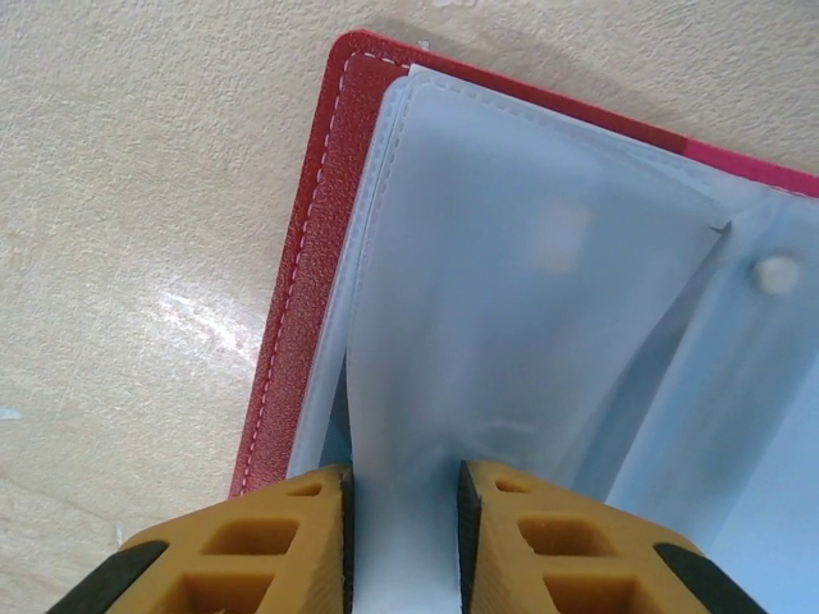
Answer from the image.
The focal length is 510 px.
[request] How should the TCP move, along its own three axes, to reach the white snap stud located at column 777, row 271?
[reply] right 2.5 inches, up 1.5 inches, forward 0.5 inches
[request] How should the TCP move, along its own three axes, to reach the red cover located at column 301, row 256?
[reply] left 0.8 inches, up 1.5 inches, forward 0.7 inches
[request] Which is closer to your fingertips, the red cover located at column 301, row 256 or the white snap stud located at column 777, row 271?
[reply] the red cover
